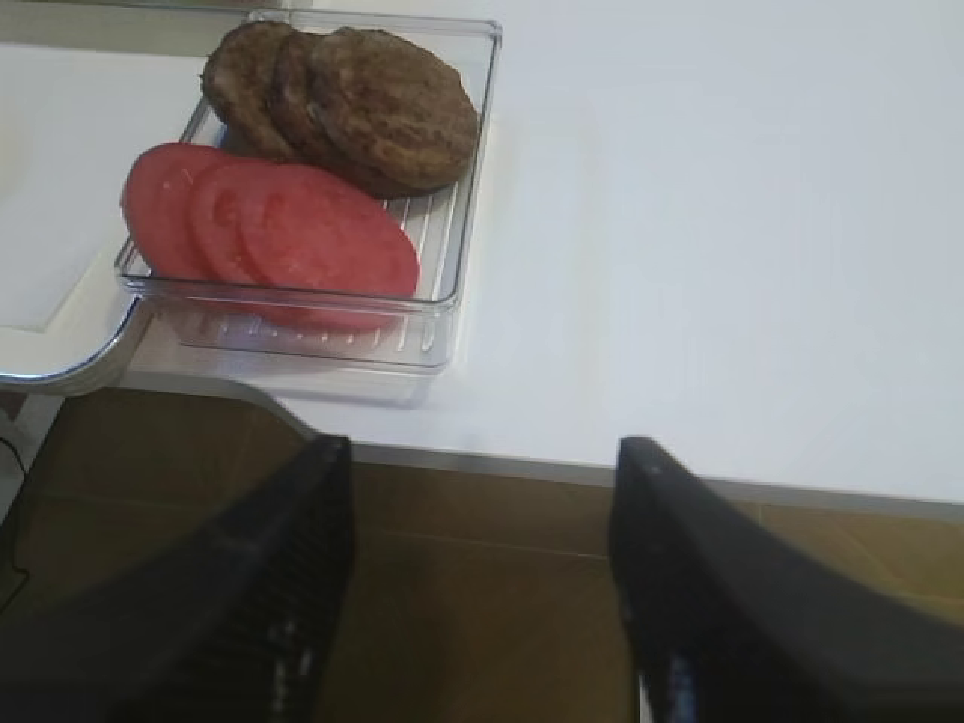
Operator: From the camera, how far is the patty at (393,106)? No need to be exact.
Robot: It's roughly 36 centimetres from the lens.
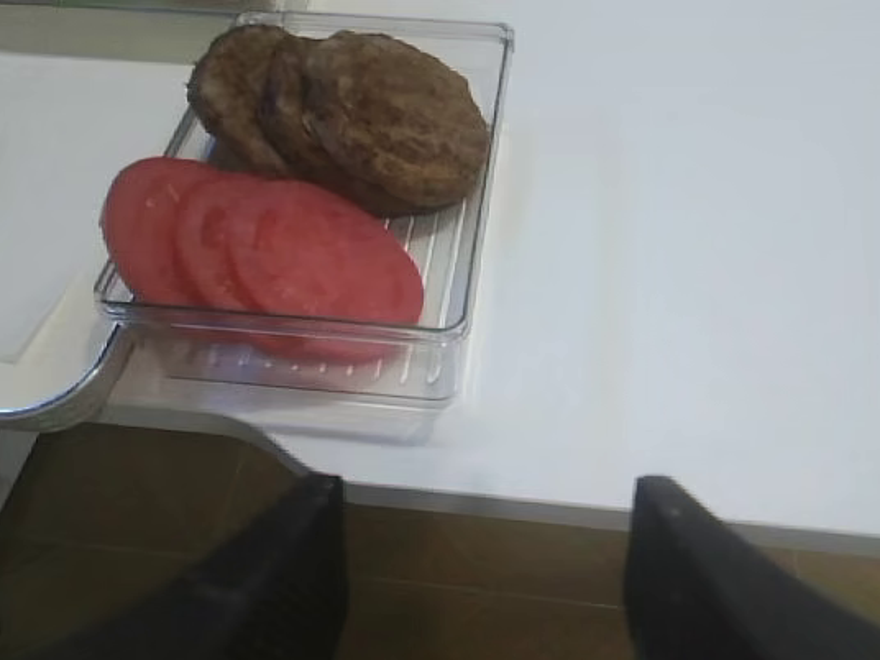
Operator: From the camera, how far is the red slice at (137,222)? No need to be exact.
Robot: It's roughly 29 centimetres from the lens.
